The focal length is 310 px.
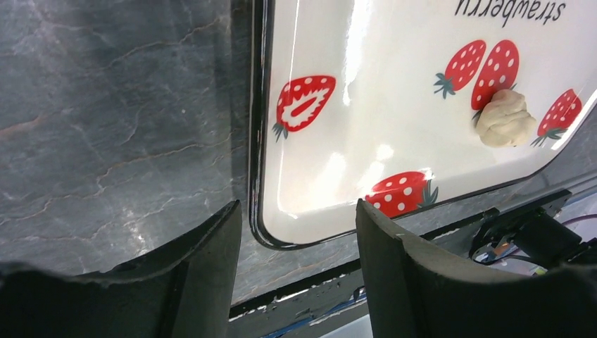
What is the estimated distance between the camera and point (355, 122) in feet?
0.626

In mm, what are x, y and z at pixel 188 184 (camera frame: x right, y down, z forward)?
(-63, 7, 167)

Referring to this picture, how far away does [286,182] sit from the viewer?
19.3 cm

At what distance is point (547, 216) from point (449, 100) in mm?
339

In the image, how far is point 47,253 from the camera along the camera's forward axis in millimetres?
154

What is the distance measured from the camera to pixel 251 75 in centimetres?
13.3

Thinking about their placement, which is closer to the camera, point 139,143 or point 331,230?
point 139,143

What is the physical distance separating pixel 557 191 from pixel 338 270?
40.1 centimetres

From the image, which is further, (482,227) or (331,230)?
(482,227)

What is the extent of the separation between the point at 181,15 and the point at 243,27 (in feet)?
0.085

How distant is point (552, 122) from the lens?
31.1 cm

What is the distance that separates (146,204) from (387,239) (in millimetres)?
129

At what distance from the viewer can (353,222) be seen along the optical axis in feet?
0.783

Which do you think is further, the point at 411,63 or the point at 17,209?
the point at 411,63

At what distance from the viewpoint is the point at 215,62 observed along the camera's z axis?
0.136 metres

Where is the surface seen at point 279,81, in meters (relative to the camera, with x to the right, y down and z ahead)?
(-0.012, -0.043, 0.148)

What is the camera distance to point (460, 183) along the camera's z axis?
29.4 cm

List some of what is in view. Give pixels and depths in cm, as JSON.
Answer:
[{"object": "dough", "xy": [505, 120], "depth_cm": 22.4}]
